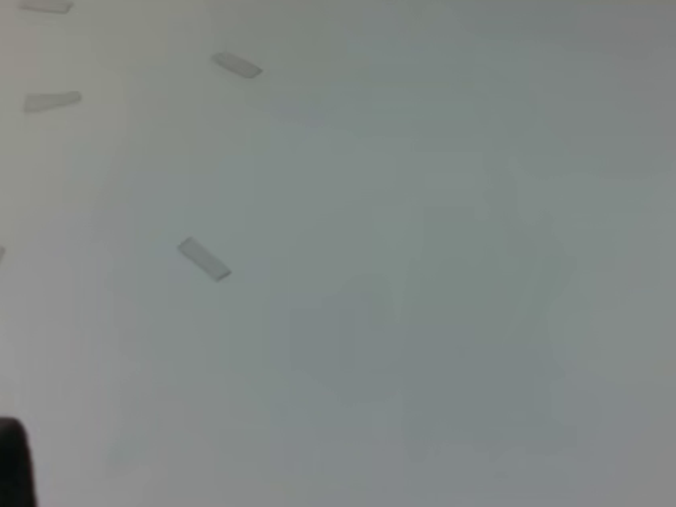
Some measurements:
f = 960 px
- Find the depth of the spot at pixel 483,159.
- roughly 0.464m
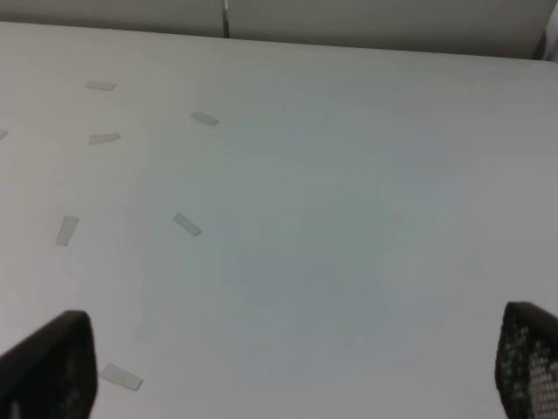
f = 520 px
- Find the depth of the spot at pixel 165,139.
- roughly 0.512m
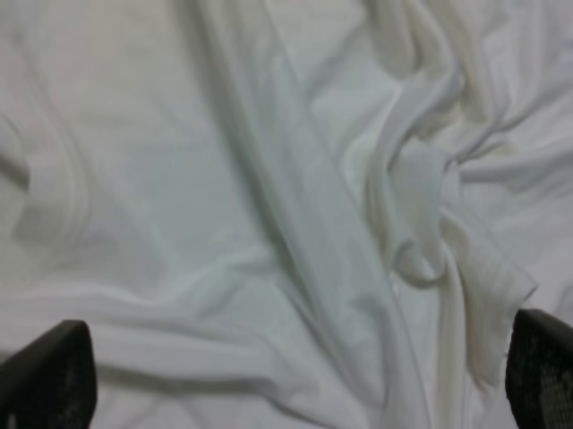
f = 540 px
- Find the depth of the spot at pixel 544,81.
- roughly 0.278m
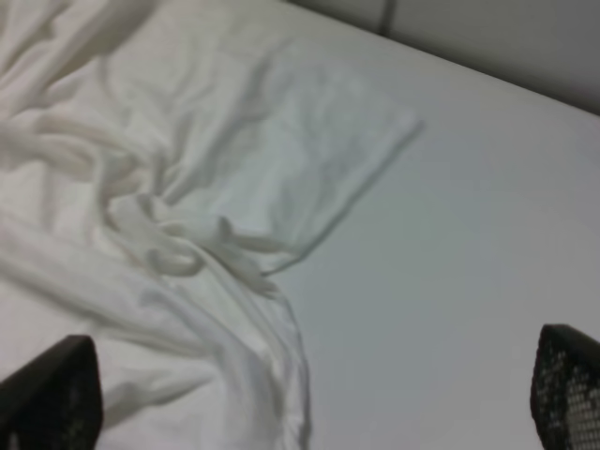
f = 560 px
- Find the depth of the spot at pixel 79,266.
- roughly 0.398m
